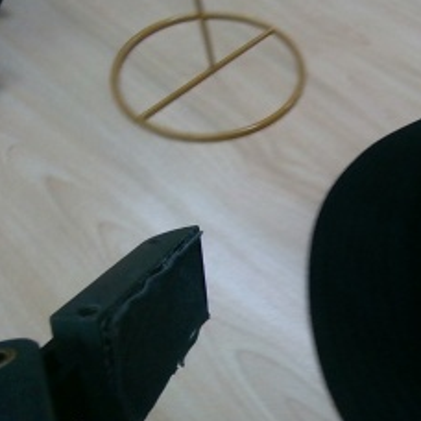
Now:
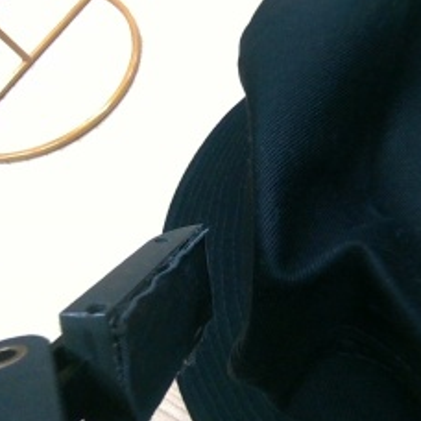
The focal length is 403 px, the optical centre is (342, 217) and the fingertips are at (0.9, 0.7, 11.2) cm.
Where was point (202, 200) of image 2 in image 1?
[358, 198]
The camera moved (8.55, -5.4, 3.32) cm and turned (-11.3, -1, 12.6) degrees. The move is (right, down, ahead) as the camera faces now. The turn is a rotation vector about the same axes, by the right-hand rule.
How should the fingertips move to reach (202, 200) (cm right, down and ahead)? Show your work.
In image 1: (358, 198)
Lens distortion: small
Without the rotation = (358, 198) rotated by (11.3, 1, -12.6) degrees = (352, 113)
Disparity in x = 352 - 202 = 150 px
Pixels from centre = 352 - 342 = 10 px
Depth = (focal length * move right - pixels from centre * move ahead) / disparity = (403 * 8.55 - 10 * 3.32) / 150 = (3445.65 - 33.2) / 150 = 3412.45 / 150 = 22.7 cm
Right of the camera = (x - centre x) * depth / focal length = (202 - 342) * 22.7 / 403 = -7.9 cm
Down from the camera = (y - centre y) * depth / focal length = (200 - 217) * 22.7 / 403 = -1.0 cm
Offset = (right, down, depth) - fingertips = (-7.9, -1.0, 22.7) - (0.9, 0.7, 11.2) = (-8.8, -1.7, 11.5) cm
Is that point where the fingertips would close? no
